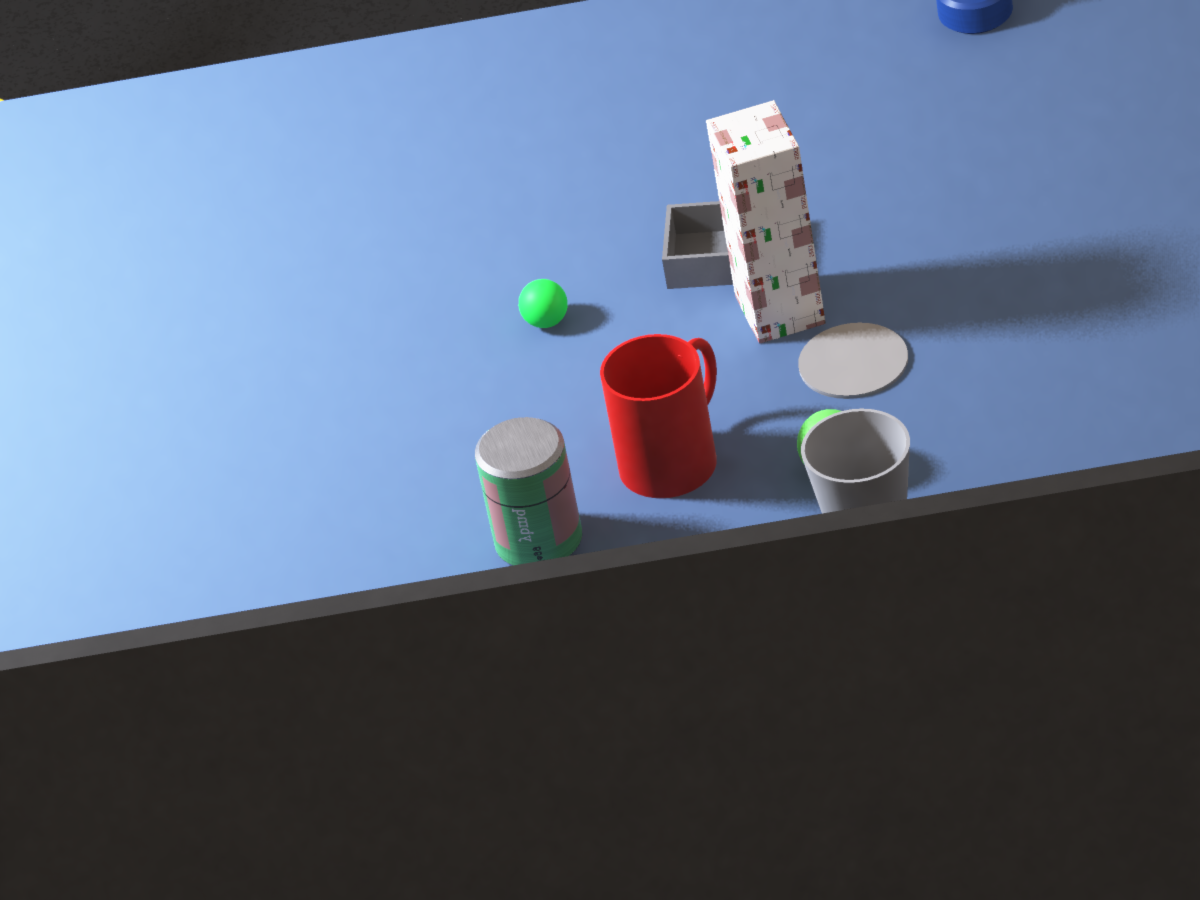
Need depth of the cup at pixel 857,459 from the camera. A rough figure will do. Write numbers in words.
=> three hundred ninety-two centimetres
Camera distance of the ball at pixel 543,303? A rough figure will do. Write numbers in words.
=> four hundred fifteen centimetres
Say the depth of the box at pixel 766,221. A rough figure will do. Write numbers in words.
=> four hundred three centimetres
